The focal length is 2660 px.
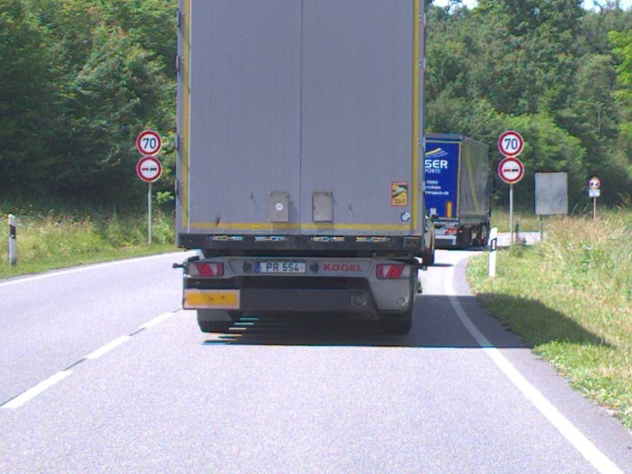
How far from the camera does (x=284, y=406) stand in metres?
19.2

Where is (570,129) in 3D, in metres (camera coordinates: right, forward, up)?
(7.39, 77.15, 3.11)

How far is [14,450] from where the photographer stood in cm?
1585

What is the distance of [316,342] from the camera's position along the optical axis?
2742cm

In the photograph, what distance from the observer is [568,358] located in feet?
82.9

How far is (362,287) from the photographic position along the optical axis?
27773mm

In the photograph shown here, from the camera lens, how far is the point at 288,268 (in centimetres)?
2658

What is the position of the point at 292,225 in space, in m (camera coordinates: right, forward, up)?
(-0.23, 26.49, 0.11)

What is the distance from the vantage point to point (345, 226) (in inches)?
1042

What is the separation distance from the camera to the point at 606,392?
20.4m

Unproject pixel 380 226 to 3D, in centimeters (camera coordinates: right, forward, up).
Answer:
(64, 2646, 11)

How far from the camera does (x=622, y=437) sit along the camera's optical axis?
1707 cm
